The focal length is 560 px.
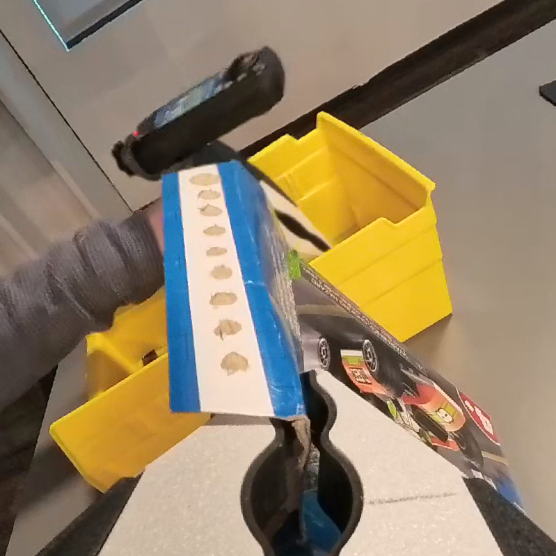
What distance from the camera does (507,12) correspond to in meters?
2.830

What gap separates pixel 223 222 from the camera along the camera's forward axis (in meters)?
0.159

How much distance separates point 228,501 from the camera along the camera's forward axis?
0.085 meters

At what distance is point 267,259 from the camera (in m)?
0.156

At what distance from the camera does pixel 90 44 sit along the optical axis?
2770 mm

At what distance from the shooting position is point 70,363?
64.1cm
